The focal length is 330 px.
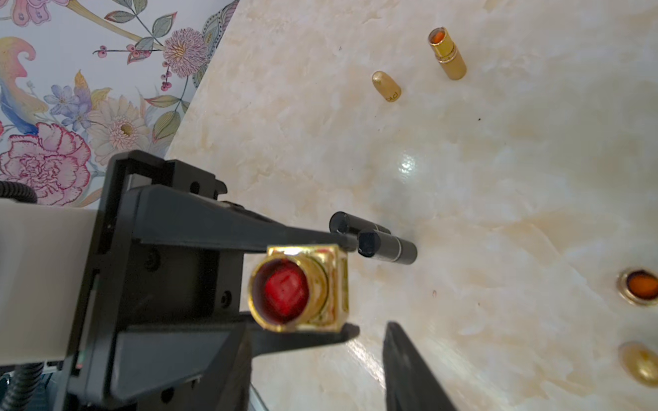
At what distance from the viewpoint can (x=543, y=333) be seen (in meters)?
0.249

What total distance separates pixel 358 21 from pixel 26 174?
1.915 ft

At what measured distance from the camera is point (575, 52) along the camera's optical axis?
0.261 m

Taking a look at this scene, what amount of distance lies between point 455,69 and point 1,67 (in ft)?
2.040

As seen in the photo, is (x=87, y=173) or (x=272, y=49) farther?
(x=87, y=173)

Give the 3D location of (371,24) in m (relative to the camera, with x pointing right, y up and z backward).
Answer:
(0.052, 0.208, -0.386)

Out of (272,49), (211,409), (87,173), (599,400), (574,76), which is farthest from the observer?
(87,173)

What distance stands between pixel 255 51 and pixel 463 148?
37.4 cm

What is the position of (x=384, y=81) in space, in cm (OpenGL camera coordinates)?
(5.5, 11.7, -32.5)

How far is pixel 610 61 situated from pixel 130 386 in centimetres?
34.3

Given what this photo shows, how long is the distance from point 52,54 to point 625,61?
704mm

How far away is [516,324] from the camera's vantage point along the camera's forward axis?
0.852ft

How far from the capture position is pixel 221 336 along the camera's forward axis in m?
0.118

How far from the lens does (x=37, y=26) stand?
451 mm

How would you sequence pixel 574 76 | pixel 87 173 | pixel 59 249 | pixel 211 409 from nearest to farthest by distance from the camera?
pixel 211 409, pixel 59 249, pixel 574 76, pixel 87 173

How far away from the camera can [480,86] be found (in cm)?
30.0

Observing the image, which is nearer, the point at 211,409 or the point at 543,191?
the point at 211,409

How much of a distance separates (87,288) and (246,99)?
423 millimetres

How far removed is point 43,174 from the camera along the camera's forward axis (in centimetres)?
54.9

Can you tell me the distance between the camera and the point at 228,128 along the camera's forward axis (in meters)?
0.517

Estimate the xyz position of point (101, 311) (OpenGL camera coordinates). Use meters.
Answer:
(-0.080, -0.034, -0.119)

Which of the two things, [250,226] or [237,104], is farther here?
[237,104]

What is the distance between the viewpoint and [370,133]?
0.360 metres
